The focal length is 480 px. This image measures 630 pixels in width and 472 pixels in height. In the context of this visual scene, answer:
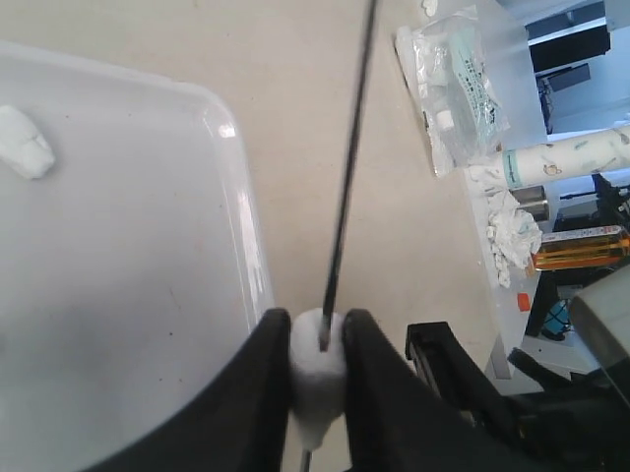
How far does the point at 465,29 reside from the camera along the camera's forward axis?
0.732 meters

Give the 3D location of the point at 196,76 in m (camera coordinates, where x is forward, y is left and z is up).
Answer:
(0.303, 0.073, 0.086)

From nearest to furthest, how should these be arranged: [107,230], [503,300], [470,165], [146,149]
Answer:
1. [107,230]
2. [146,149]
3. [470,165]
4. [503,300]

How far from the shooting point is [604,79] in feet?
16.139

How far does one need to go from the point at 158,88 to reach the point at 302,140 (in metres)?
0.154

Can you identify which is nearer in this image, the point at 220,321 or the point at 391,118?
the point at 220,321

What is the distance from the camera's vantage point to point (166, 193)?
0.260m

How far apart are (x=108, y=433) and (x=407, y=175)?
448mm

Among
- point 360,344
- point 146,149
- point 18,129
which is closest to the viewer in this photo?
point 360,344

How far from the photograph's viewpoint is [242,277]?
0.296 m

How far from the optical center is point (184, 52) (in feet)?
0.980

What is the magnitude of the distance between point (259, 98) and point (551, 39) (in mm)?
5417

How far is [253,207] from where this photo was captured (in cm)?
30.8

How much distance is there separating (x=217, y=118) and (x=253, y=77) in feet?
0.239

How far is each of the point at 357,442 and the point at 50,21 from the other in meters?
0.229

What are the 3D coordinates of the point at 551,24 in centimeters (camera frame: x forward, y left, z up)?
(485.7, -236.1, 188.5)

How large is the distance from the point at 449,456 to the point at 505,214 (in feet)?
2.814

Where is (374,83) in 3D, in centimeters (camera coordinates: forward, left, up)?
(55.4, -6.9, 14.9)

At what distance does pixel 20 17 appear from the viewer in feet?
0.702

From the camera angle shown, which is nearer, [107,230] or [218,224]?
[107,230]

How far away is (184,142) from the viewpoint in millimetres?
278

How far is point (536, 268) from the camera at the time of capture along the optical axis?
1191mm

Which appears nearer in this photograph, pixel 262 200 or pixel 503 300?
pixel 262 200
